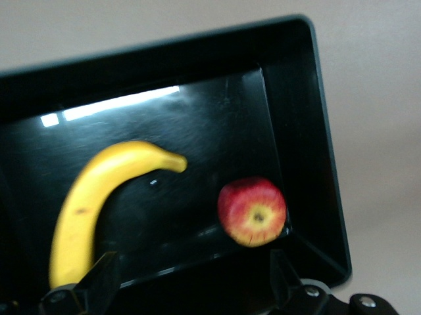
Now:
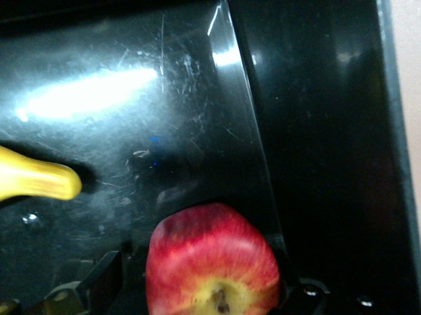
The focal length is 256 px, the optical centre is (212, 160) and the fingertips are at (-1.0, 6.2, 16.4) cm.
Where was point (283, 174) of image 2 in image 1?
[287, 163]
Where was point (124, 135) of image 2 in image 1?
[204, 140]
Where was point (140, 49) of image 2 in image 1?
[215, 96]
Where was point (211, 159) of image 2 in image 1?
[249, 154]
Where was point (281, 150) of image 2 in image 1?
[286, 150]
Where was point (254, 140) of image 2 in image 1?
[271, 145]
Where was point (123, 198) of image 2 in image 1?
[201, 174]
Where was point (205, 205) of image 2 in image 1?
[248, 177]
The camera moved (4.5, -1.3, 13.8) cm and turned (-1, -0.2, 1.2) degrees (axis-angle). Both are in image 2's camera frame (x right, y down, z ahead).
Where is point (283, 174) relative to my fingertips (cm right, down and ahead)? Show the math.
In image 1: (287, 163)
Lens distortion: small, but the point shifts too little to triangulate reliably
Depth by eye ≈ 15.5 cm
Right of the camera = (x - centre x) × depth / focal length = (283 - 212) × 15.5 / 256 = 4.3 cm
Down from the camera = (y - centre y) × depth / focal length = (174 - 160) × 15.5 / 256 = 0.8 cm
From the fingertips = (right, down, depth) - fingertips = (4.3, 0.8, 15.5) - (-1.0, 6.2, 16.4) = (5.3, -5.4, -0.9) cm
Between the fingers? no
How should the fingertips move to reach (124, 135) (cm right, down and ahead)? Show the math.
In image 1: (204, 140)
Lens distortion: small
Without the rotation = (204, 140) rotated by (1, 0.2, -1.2) degrees = (204, 136)
Shift in x = 204 - 124 = 80 px
Pixels from centre = 204 - 212 = -8 px
Depth = (focal length × move right - pixels from centre × move ahead) / shift = (256 × 4.5 - (-8) × 13.8) / 80 = (1152 - (-110.4)) / 80 = 1262.4 / 80 = 15.8 cm
Right of the camera = (x - centre x) × depth / focal length = (124 - 212) × 15.8 / 256 = -5.4 cm
Down from the camera = (y - centre y) × depth / focal length = (135 - 160) × 15.8 / 256 = -1.5 cm
From the fingertips = (right, down, depth) - fingertips = (-5.4, -1.5, 15.8) - (-1.0, 6.2, 16.4) = (-4.4, -7.7, -0.6) cm
Between the fingers? no
